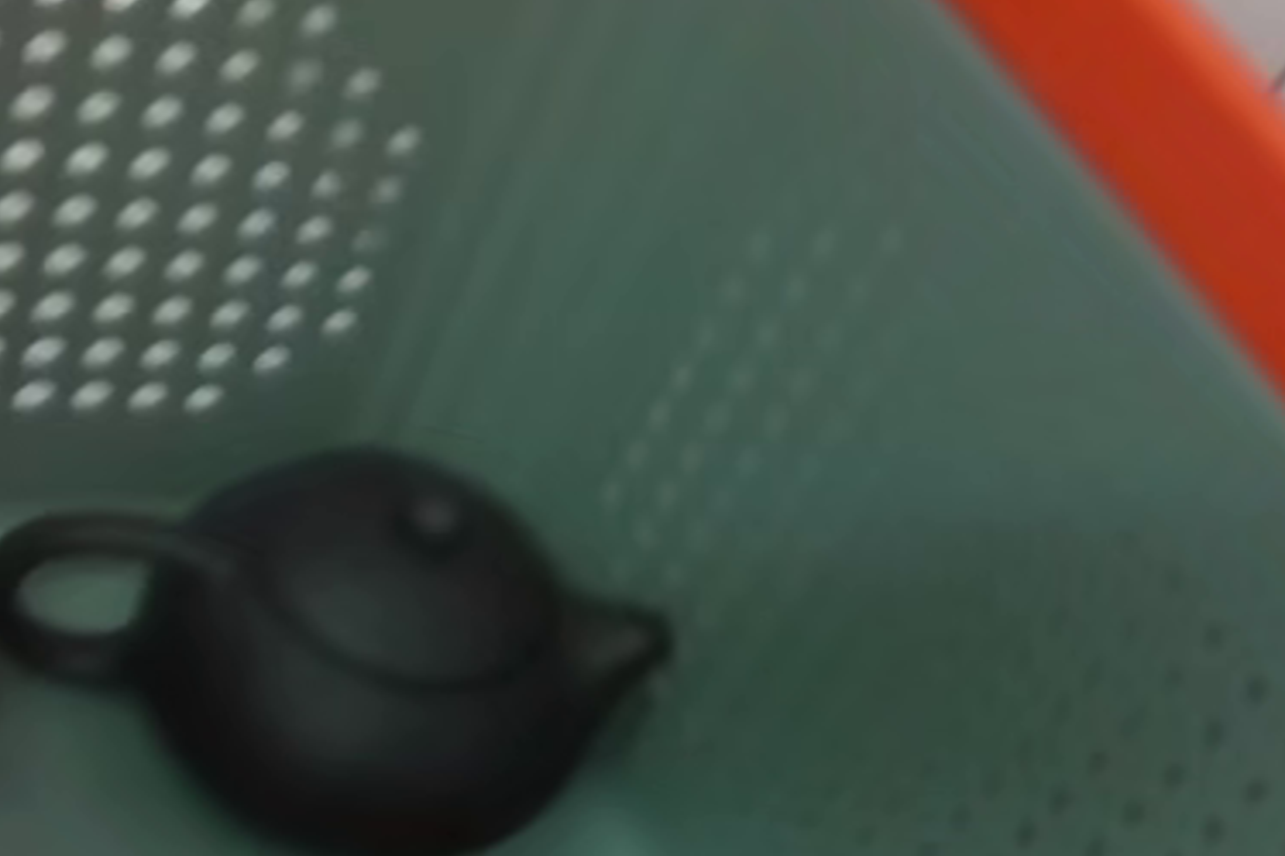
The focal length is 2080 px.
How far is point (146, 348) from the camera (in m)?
0.350
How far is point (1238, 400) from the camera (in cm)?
28.1
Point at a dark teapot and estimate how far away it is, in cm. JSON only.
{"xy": [355, 644], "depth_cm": 34.2}
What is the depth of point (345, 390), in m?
0.381
